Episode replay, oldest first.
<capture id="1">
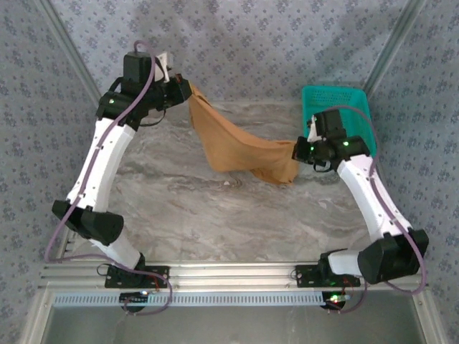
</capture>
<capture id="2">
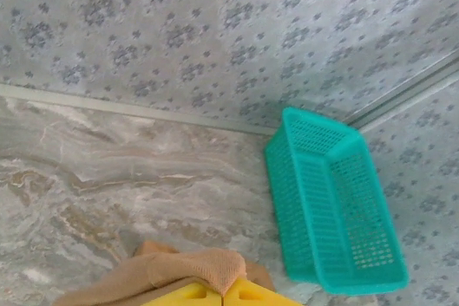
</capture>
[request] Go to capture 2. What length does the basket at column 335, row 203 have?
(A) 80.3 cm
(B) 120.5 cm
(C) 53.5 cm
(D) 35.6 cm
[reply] D
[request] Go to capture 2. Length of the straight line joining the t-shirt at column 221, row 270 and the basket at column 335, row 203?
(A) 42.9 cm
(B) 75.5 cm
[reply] B
